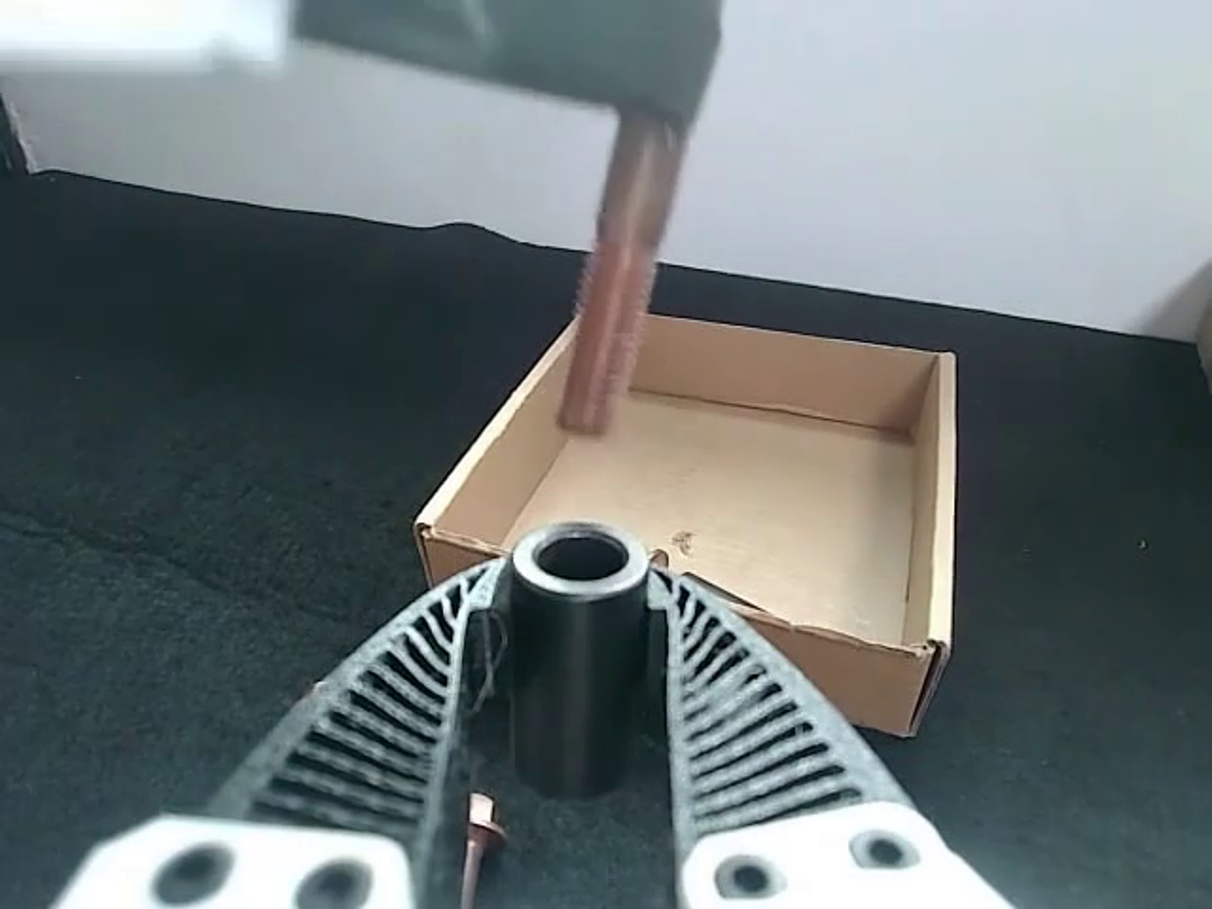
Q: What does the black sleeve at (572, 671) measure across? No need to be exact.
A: Somewhere near 2 cm.
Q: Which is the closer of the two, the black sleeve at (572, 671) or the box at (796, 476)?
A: The black sleeve is in front.
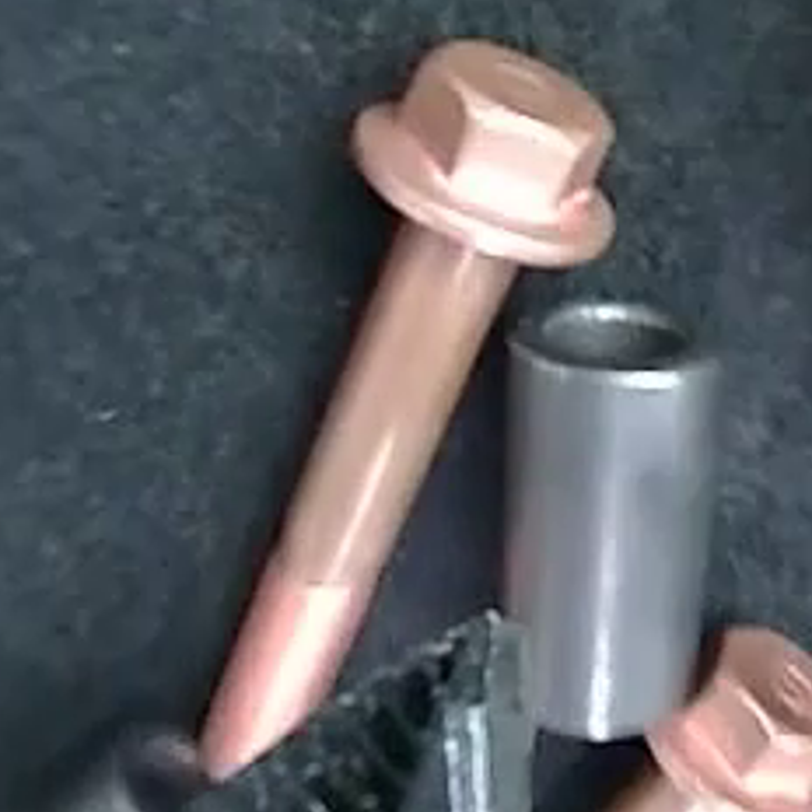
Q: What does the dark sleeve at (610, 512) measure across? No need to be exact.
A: Somewhere near 2 cm.
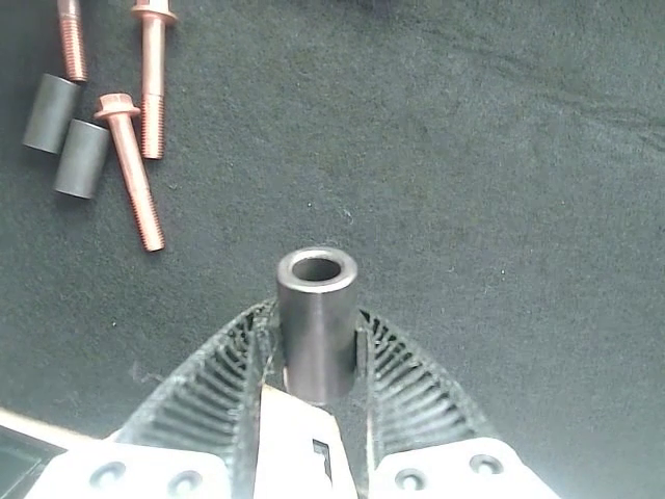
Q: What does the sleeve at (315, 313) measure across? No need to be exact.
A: Somewhere near 2 cm.
